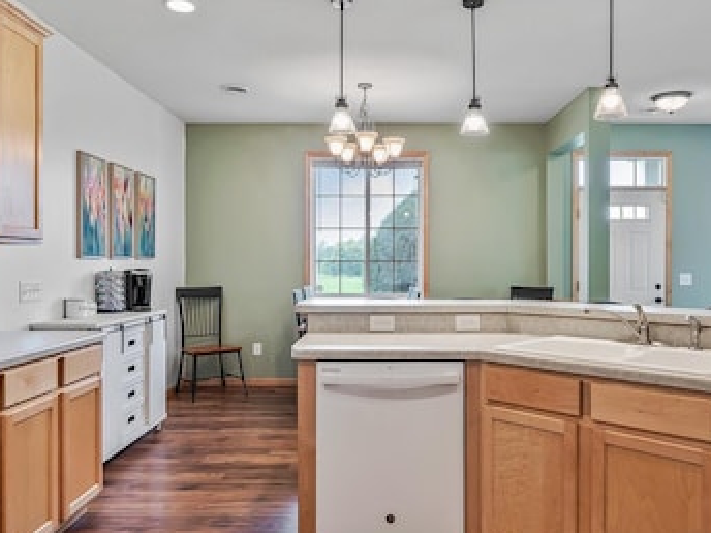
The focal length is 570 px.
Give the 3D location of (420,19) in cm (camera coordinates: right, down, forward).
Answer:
(40, -145, 333)

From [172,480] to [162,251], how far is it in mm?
2643

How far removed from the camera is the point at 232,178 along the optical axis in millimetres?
6099

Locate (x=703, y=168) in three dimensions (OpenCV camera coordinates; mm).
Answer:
(3660, -1027, 5640)

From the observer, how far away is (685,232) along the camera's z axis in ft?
18.5

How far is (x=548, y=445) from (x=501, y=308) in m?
0.88

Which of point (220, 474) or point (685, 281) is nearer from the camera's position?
point (220, 474)

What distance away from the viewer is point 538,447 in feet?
6.72

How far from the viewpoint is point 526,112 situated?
5451mm

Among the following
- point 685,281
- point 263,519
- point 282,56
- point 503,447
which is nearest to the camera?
point 503,447

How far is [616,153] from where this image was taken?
5.82m

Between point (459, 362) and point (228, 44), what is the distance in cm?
273

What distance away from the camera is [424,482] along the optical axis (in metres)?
2.28

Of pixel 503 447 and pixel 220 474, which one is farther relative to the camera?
pixel 220 474

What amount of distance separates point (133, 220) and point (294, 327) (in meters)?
1.97

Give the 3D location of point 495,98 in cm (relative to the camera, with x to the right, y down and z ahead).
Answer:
(126, -150, 499)

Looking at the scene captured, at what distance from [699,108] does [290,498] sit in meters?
4.99

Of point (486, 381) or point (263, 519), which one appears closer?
point (486, 381)

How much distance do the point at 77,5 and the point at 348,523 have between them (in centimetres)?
310

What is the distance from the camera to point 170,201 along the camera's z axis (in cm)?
570

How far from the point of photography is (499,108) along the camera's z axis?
210 inches

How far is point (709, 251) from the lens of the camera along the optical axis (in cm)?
561

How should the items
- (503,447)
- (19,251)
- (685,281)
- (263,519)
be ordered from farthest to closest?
(685,281) > (19,251) > (263,519) > (503,447)
